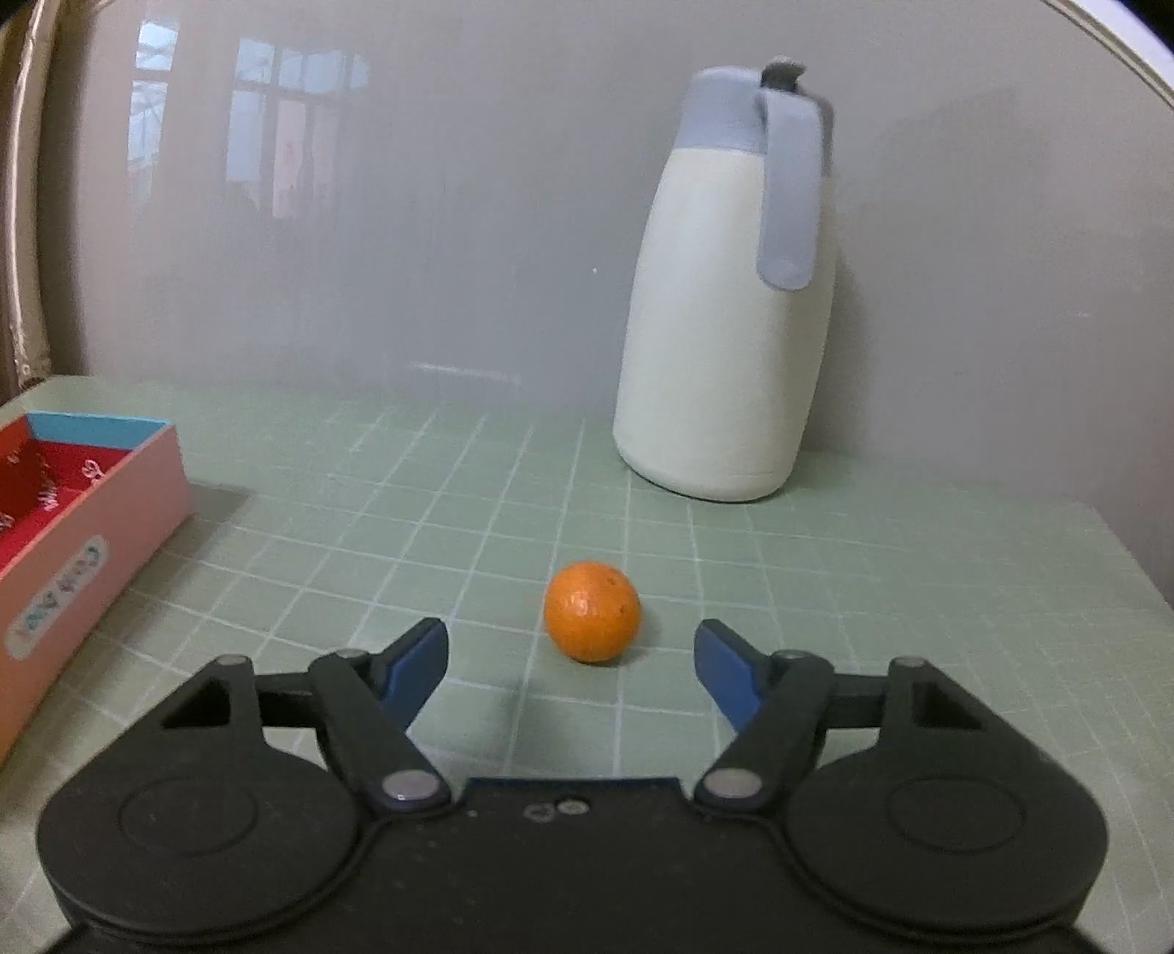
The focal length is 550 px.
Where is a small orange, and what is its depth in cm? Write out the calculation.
Location: (591, 610)
Endpoints: (592, 561), (592, 664)
Apparent span = 664 − 561 = 103 px
Physical span ≈ 3.9 cm
Depth = focal length × physical span ÷ apparent span = 550 × 3.9 ÷ 103 = 20.8 cm
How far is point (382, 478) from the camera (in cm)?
31.5
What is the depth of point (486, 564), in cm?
25.8
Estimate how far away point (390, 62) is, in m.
0.316
